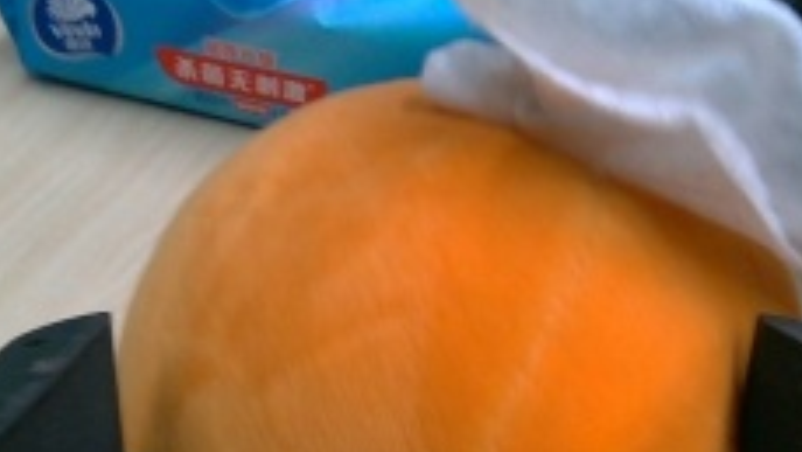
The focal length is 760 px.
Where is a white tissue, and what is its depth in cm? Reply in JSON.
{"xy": [653, 64], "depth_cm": 9.2}
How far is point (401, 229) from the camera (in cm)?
9.8
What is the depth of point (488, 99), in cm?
11.0
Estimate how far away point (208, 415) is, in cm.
8.8
